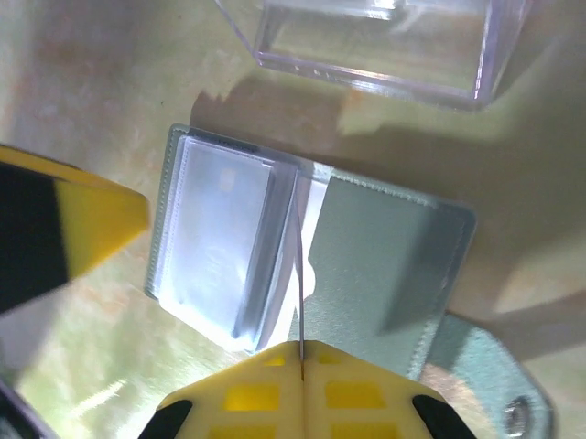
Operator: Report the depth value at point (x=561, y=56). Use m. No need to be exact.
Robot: About 0.11 metres.
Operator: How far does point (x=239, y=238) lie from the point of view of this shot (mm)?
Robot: About 169 millimetres.
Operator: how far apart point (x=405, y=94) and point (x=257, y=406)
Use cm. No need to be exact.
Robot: About 12 centimetres.
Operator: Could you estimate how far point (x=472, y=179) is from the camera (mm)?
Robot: About 128 millimetres.
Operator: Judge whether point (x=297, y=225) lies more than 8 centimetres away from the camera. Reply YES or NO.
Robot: YES.
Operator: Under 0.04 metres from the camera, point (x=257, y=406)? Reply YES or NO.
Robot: NO.
